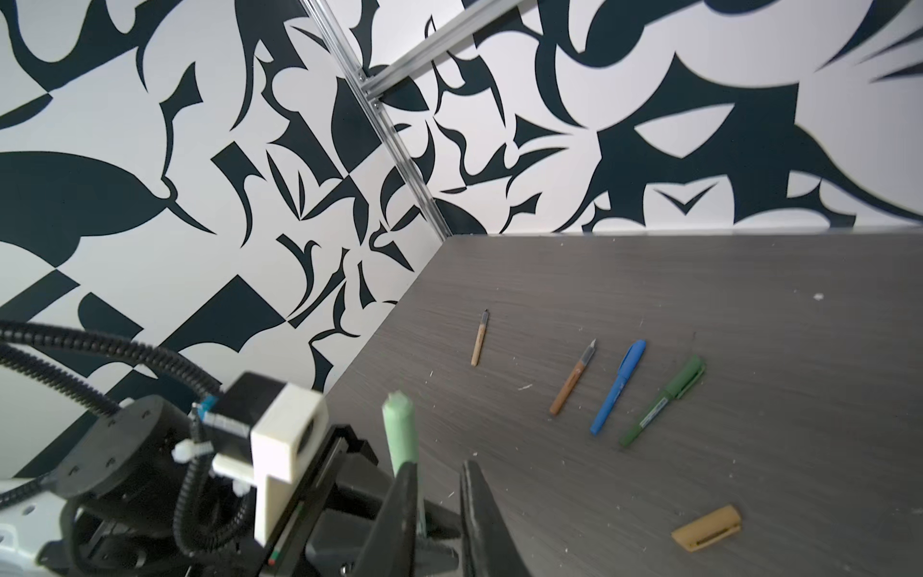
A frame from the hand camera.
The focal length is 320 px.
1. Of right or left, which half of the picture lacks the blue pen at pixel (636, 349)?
Left.
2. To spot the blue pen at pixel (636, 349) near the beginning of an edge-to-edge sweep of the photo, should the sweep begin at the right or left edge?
Right.
